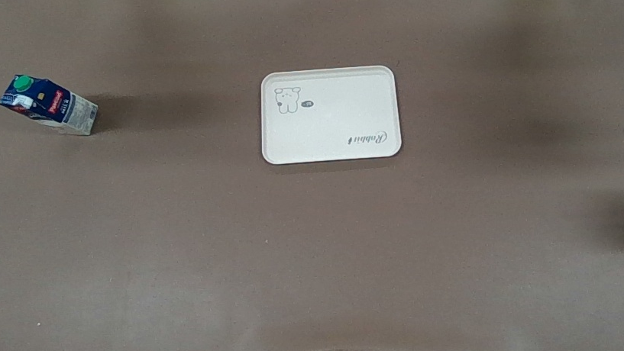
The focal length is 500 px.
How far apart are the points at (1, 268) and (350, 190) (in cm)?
73.6
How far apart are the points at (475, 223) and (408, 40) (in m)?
0.447
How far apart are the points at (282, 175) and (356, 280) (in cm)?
26.8
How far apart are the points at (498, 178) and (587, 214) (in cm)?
19.2
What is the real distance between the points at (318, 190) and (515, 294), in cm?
44.4
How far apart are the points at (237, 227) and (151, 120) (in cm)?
32.2
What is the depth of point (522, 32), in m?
1.203
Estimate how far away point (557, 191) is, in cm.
106.5
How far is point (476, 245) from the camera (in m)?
1.027
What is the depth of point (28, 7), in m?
1.254
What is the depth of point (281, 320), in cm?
99.0
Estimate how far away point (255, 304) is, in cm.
99.9
